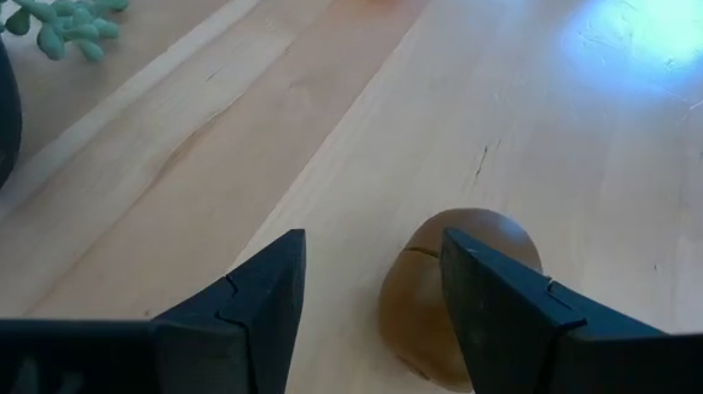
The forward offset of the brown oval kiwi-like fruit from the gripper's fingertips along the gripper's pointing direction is 8 millimetres.
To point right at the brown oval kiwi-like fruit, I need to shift 18 millimetres right and 32 millimetres down.
